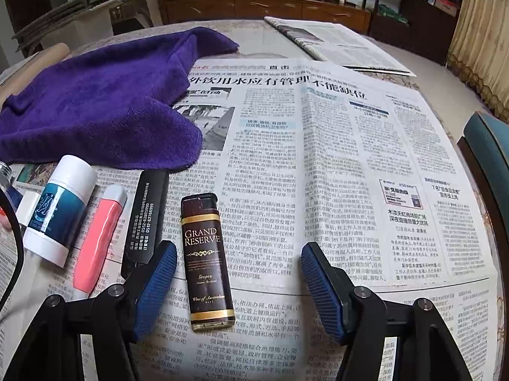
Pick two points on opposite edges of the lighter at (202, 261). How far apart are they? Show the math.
Physical size ≈ 2.2 cm
Edge pixels: (184, 264), (225, 258)
Apparent size = √((225 - 184)² + (264 - 258)²) = 41 px
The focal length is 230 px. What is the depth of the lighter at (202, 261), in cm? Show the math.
Depth = focal length × physical size / apparent size = 230 × 2.2 / 41 = 12.3 cm
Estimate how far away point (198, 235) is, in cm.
12.6
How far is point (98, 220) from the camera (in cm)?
13.0
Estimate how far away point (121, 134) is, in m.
0.15
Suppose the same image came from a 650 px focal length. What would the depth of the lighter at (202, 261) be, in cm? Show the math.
Depth = focal length × physical size / apparent size = 650 × 2.2 / 41 = 34.9 cm
